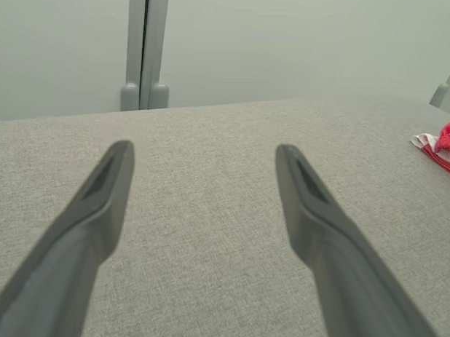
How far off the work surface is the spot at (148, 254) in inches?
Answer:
0 in.
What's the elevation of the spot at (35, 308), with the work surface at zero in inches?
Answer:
6 in.
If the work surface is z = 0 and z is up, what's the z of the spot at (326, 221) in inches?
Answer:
6 in.
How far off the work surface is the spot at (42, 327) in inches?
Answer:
6 in.
